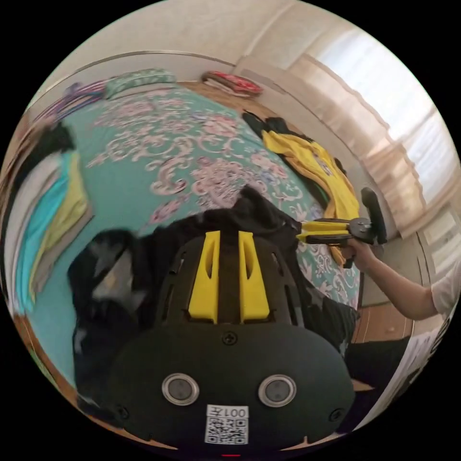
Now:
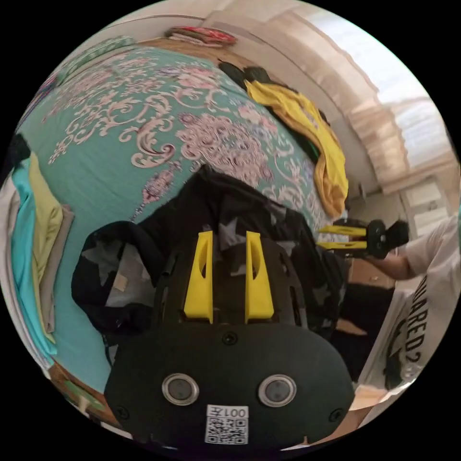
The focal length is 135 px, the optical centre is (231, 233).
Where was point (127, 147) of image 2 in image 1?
[150, 175]
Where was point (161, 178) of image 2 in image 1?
[170, 205]
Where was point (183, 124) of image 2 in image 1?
[199, 165]
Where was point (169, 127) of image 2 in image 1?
[187, 165]
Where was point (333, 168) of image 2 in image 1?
[344, 213]
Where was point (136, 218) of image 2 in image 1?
[139, 233]
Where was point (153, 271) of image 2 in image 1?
[138, 276]
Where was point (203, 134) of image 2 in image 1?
[214, 175]
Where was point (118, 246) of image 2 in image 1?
[119, 249]
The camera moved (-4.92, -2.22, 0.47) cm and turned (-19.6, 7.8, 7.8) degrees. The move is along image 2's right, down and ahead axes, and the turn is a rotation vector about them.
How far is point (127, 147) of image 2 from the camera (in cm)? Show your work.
In image 1: (150, 175)
Lens distortion: too large to triangulate
Depth ≈ 17.1 cm
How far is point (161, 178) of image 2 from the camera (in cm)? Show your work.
In image 1: (170, 205)
Lens distortion: too large to triangulate
Depth ≈ 19.8 cm
